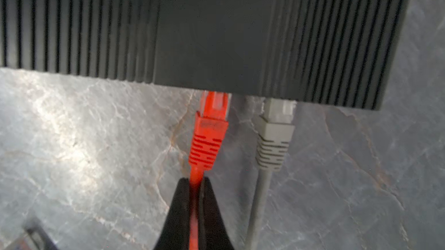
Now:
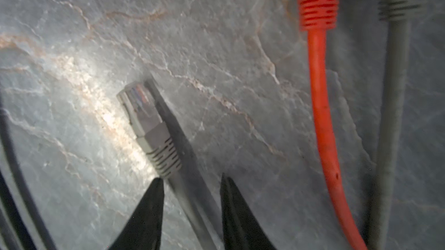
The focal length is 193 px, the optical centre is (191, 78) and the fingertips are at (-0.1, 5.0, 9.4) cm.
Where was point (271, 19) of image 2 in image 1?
[169, 172]
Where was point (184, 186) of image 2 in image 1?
out of view
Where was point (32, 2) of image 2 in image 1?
out of view
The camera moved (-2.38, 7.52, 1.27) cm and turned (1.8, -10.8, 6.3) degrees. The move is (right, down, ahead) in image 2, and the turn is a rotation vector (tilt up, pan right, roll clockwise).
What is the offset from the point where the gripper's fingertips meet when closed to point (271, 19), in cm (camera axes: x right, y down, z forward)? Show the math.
Match in image 1: (169, 172)
Lens distortion: small
Without the rotation = (169, 172) rotated by (-1.8, 10.8, -6.3) degrees = (216, 180)
Shift in y = 180 - 19 = 161 px
Pixels from centre = 180 - 78 = 102 px
Depth = (focal length * move down - pixels from centre * move ahead) / shift = (193 * 7.52 - 102 * 1.27) / 161 = (1451.36 - 129.54) / 161 = 1321.82 / 161 = 8.2 cm
Right of the camera: about 3.4 cm
Down from the camera: about -2.3 cm
Offset = (right, down, depth) - fingertips = (3.4, -2.3, 8.2) - (-0.1, 5.0, 9.4) = (3.5, -7.3, -1.2) cm
Is that point where the fingertips would close? no
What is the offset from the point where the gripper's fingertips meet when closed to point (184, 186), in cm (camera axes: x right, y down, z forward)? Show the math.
Match in image 1: out of view, so can't triangulate
Depth: about 10.3 cm
Right of the camera: about -0.4 cm
Down from the camera: about 5.4 cm
Offset = (right, down, depth) - fingertips = (-0.4, 5.4, 10.3) - (-0.1, 5.0, 9.4) = (-0.3, 0.4, 0.9) cm
Is that point where the fingertips would close? maybe
